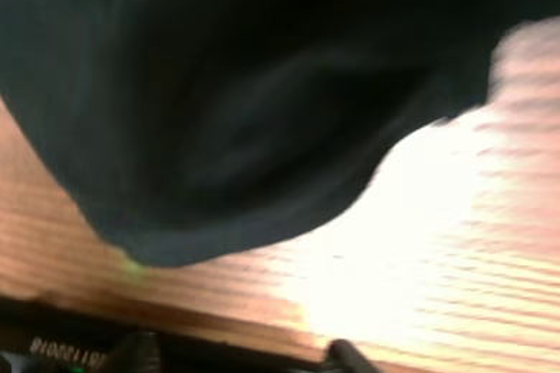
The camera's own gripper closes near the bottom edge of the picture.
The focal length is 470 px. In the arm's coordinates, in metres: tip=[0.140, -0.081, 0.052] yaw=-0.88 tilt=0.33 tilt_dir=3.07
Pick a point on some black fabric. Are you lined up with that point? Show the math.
Black fabric: pixel (217, 63)
Where the gripper would land: (283, 196)
Error right in the image ~ -0.020 m
Error up in the image ~ 0.035 m
Image right, in the arm's axes = (cos(yaw), sin(yaw)) = (cos(-0.88), sin(-0.88)) = (0.637, -0.771)
Image up, in the arm's axes = (-sin(yaw), cos(yaw)) = (0.771, 0.637)
Move = error right * image right + error up * image up = -0.020 * (0.637, -0.771) + 0.035 * (0.771, 0.637) = (0.014, 0.038) m
New position = tip + move = (0.140, -0.081) + (0.014, 0.038) = (0.154, -0.043) m
Length of the move = sqrt(0.014**2 + 0.038**2) = 0.040 m
Lined up (within 0.02 m)? 0.040 >= 0.02, so no
